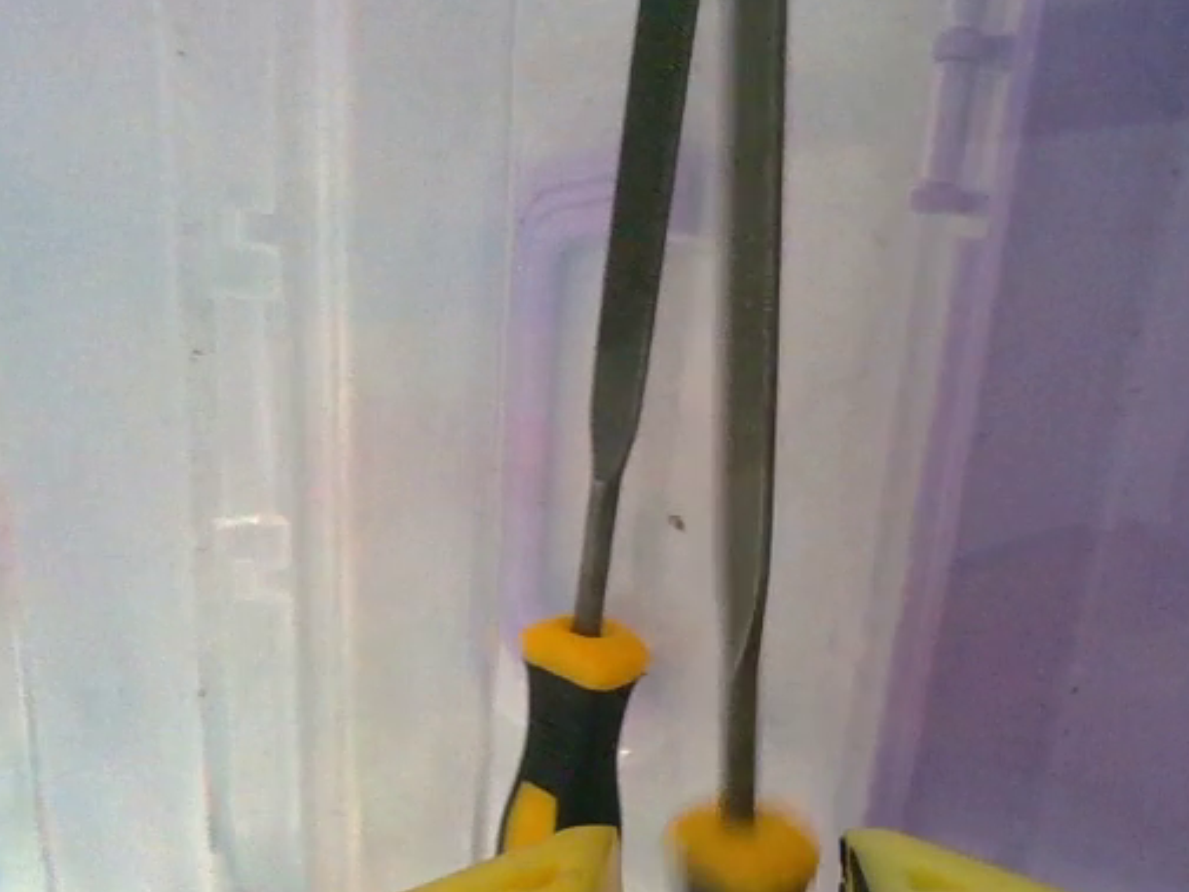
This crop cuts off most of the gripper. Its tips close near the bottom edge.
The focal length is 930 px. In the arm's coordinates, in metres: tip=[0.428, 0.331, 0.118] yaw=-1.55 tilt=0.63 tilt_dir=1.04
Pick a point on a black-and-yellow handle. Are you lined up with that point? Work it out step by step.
Black-and-yellow handle: pixel (580, 676)
Going straight down, the gripper lands at: (1002, 648)
Offset right in the picture ≈ -0.032 m
Offset up in the picture ≈ 0.013 m (measured parallel to the ground, though from here the point appears below the landing spot)
Picture right, in the arm's axes = (cos(yaw), sin(yaw)) = (cos(-1.55), sin(-1.55)) = (0.021, -1.000)
Picture up, in the arm's axes = (-sin(yaw), cos(yaw)) = (1.000, 0.021)
Move = offset right × picture right + offset up × picture up = -0.032 × (0.021, -1.000) + 0.013 × (1.000, 0.021) = (0.012, 0.032) m
Goal = tip + move = (0.428, 0.331) + (0.012, 0.032) = (0.440, 0.363) m
Distance to move = √(0.012² + 0.032²) = 0.034 m
Lined up (within 0.02 m)? 0.034 ≥ 0.02, so no
